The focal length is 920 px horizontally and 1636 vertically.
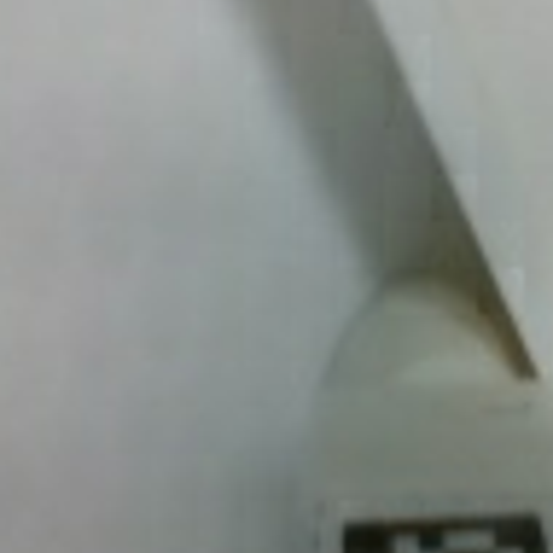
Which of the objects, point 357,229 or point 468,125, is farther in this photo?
point 357,229

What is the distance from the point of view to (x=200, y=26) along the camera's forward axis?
0.135m

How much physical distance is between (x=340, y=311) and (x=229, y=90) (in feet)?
0.080

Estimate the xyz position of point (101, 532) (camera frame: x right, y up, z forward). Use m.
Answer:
(-0.027, -0.022, 0.145)

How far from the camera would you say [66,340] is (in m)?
0.142

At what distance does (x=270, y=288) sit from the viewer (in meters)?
0.139

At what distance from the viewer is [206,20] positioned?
0.135 m

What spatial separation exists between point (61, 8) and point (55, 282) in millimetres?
22

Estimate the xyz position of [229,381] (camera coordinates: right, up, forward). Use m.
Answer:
(-0.007, -0.009, 0.141)

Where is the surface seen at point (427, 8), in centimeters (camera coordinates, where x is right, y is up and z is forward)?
(1.8, 1.8, 10.7)

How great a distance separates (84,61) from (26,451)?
0.035 meters

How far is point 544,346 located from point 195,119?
0.054m

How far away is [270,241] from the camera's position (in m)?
0.138

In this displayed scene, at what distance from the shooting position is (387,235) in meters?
0.137

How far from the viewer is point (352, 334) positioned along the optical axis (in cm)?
13.5

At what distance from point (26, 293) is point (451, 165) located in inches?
2.61

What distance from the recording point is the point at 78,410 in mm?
143

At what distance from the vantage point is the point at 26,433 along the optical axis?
144 millimetres

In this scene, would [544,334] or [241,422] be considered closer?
[544,334]

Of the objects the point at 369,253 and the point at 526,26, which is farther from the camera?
the point at 369,253
